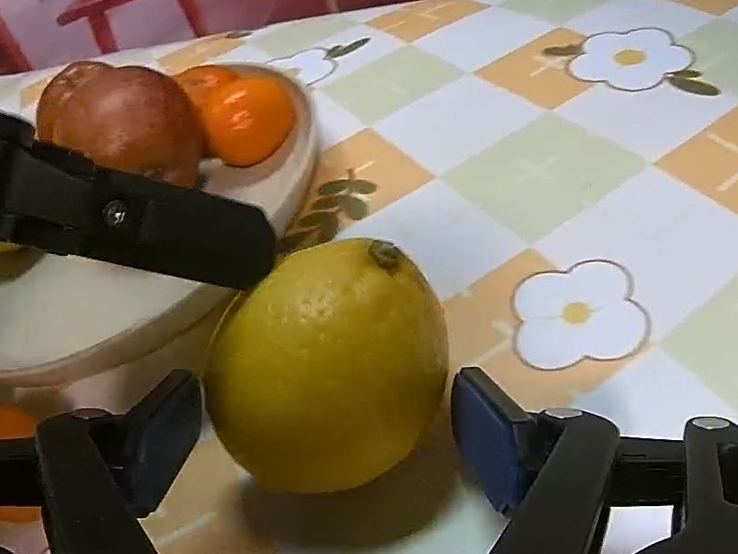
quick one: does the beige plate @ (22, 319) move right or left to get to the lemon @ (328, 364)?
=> Right.
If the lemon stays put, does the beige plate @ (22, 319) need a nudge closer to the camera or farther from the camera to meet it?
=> Closer.
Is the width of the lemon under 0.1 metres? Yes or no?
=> Yes.
